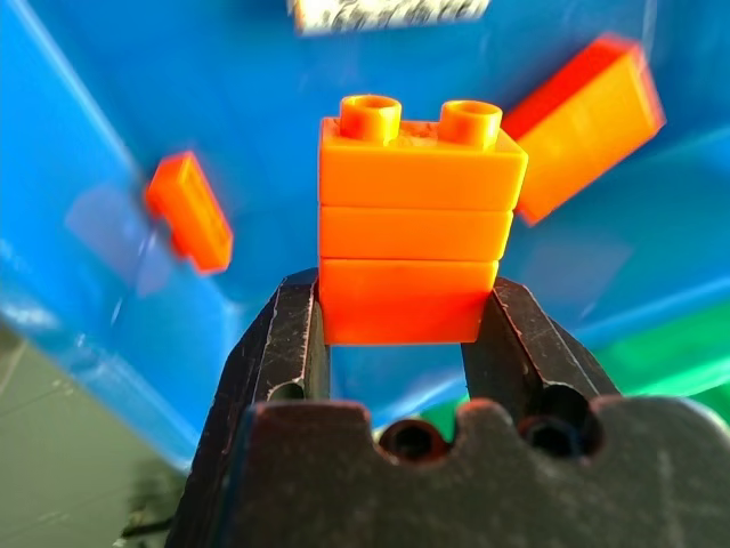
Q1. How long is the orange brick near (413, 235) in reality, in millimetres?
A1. 34 mm

